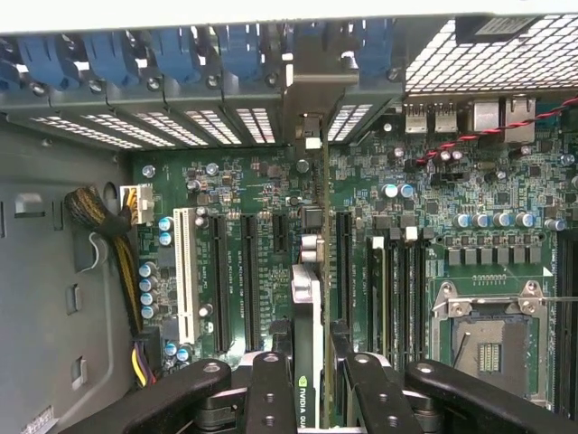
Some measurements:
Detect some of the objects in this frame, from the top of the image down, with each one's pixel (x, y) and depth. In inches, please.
blue plastic clip: [239, 49], 4.2 in
blue plastic clip: [174, 49], 4.1 in
blue plastic clip: [109, 54], 4.2 in
blue plastic clip: [373, 57], 4.3 in
blue plastic clip: [47, 59], 4.2 in
blue capacitor: [406, 191], 8.7 in
bundled power cable: [85, 205], 6.5 in
white pci slot: [183, 218], 8.6 in
black memory slot: [343, 220], 8.8 in
black pcie slot: [279, 221], 8.8 in
blue capacitor: [165, 223], 8.8 in
black pcie slot: [218, 225], 8.8 in
blue capacitor: [165, 239], 8.8 in
black pcie slot: [249, 240], 8.8 in
black pcie slot: [405, 251], 8.9 in
green motherboard: [440, 260], 9.1 in
black pcie slot: [420, 317], 9.1 in
black pcie slot: [566, 326], 9.0 in
blue capacitor: [171, 349], 9.0 in

